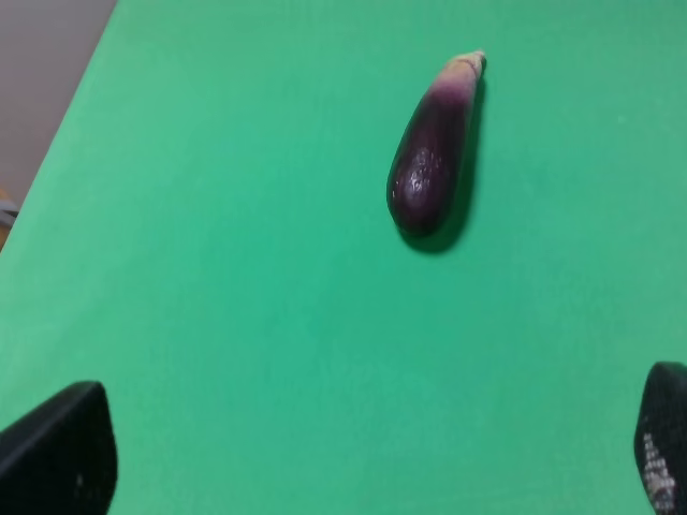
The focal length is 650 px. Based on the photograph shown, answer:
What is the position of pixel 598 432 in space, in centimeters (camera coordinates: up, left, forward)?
(-9.3, -13.2, 34.0)

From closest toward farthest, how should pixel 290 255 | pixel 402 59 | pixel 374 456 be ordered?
pixel 374 456 < pixel 290 255 < pixel 402 59

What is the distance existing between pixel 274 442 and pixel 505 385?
0.419 feet

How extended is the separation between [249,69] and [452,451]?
314mm

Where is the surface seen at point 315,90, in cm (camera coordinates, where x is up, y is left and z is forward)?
(12.0, 2.0, 48.0)

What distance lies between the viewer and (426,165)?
391 mm

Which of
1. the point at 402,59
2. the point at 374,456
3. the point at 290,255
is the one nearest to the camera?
the point at 374,456

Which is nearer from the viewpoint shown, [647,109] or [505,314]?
[505,314]

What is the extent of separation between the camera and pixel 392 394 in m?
0.357

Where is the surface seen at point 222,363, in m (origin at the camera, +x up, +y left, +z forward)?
(-0.062, 0.068, 0.372)

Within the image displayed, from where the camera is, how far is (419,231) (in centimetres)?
39.5

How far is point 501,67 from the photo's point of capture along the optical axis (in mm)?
482

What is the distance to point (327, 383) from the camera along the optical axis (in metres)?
0.362

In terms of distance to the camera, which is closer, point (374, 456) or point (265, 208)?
point (374, 456)

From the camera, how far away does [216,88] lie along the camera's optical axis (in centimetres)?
48.6

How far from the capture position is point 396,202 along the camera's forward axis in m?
0.395

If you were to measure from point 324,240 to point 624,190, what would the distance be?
0.193 metres

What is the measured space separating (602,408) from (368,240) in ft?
0.533

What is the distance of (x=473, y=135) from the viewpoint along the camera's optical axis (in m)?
0.449

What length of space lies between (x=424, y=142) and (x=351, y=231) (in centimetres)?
7.1

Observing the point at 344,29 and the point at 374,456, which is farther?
the point at 344,29

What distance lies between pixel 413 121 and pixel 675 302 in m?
0.189

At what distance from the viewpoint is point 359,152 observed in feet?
1.467
